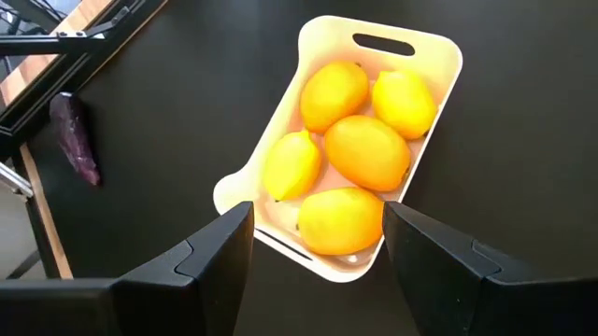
<question>the spot at (53, 89) further from lens than the spot at (590, 151)
Answer yes or no.</question>
<answer>Yes</answer>
<question>the spot at (168, 93) further from lens than the spot at (398, 165)
Answer yes or no.</question>
<answer>Yes</answer>
<question>How much distance lies between the spot at (168, 93) and the spot at (398, 165), point to point (millimeters)?</question>
<answer>334 mm</answer>
